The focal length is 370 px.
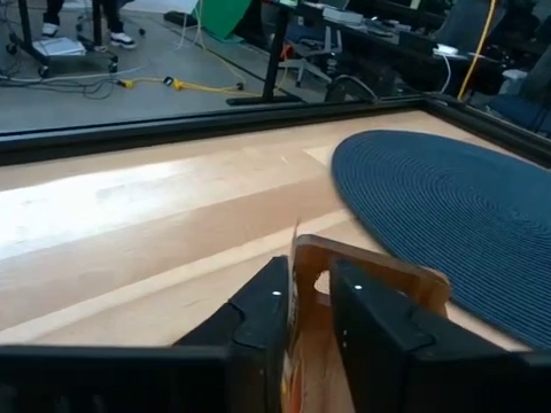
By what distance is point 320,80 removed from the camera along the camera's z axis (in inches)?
145.80

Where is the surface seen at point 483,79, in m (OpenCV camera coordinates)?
(1.241, -0.756, 2.244)

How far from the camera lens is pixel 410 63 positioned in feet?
6.794

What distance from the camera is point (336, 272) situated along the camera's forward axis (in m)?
0.094

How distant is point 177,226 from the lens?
0.805 feet

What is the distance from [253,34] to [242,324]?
4.985 m

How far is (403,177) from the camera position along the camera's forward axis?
0.387 meters

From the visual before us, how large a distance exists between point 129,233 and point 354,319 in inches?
7.30

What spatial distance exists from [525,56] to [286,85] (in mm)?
1908

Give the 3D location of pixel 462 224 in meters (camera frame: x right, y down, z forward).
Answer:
(0.165, 0.016, 0.332)

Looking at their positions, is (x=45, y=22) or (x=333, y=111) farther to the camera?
(x=45, y=22)

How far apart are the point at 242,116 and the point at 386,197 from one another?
0.173 m

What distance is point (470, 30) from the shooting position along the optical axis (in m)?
2.600

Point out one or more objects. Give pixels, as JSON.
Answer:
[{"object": "red-orange sachet", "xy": [295, 335]}]

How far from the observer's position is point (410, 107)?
0.633 meters

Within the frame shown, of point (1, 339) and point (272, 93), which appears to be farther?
point (272, 93)

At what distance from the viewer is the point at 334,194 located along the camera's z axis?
1.076 ft

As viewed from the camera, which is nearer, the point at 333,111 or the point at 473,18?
the point at 333,111
